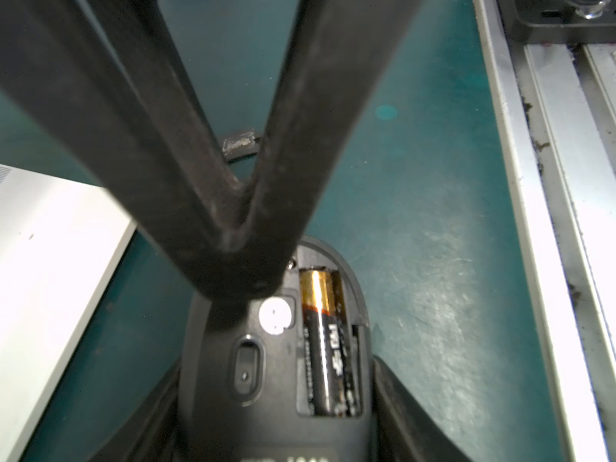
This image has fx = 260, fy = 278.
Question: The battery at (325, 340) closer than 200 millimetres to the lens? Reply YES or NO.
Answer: YES

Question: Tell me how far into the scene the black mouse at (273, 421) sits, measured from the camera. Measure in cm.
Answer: approximately 6.2 centimetres

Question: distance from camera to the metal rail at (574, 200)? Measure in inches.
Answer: approximately 4.9 inches

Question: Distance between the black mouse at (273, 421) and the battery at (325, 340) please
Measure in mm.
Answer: approximately 22 millimetres

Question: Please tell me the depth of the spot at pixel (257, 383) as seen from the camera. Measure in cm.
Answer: approximately 6.5 centimetres

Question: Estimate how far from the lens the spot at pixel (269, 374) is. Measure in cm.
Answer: approximately 6.6 centimetres

